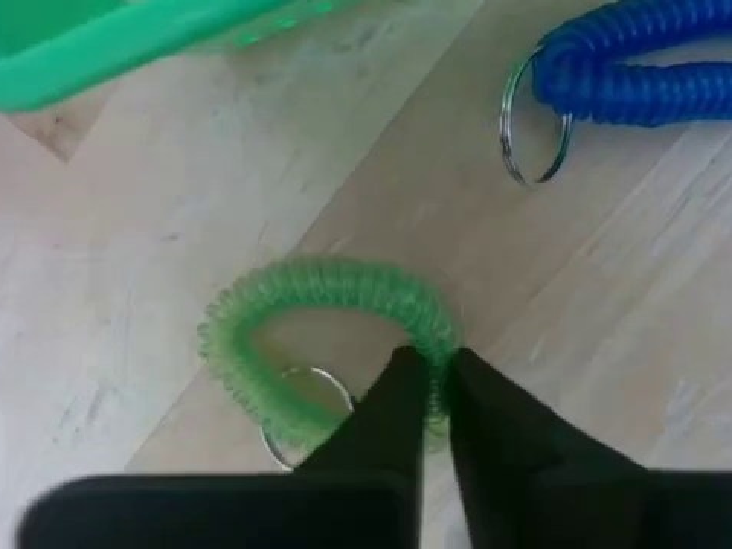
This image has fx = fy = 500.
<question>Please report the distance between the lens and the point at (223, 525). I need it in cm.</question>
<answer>3.6</answer>
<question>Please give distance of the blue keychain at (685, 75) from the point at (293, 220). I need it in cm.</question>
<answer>7.5</answer>
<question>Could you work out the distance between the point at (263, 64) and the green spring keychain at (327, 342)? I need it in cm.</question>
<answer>5.6</answer>
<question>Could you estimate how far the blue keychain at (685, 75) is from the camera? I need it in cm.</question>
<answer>8.2</answer>
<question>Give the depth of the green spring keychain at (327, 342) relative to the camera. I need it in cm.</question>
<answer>10.5</answer>
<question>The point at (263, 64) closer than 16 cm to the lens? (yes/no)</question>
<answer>Yes.</answer>
